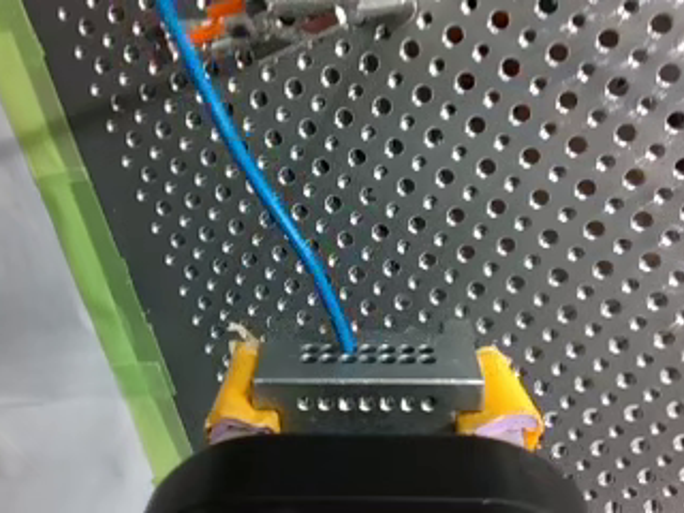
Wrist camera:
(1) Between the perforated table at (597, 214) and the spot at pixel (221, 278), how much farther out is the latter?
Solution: Depth difference is 8.2cm.
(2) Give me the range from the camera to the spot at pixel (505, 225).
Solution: That's 30.6cm.
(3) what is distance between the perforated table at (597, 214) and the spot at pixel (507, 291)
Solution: I'd say 5.7cm.
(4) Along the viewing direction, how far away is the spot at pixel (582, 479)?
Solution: Depth: 34.5cm.
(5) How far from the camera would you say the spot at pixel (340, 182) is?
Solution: 32.7cm.
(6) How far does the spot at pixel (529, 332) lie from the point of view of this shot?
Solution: Approximately 32.3cm.
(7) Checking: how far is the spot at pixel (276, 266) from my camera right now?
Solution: The camera is 35.7cm from the spot at pixel (276, 266).
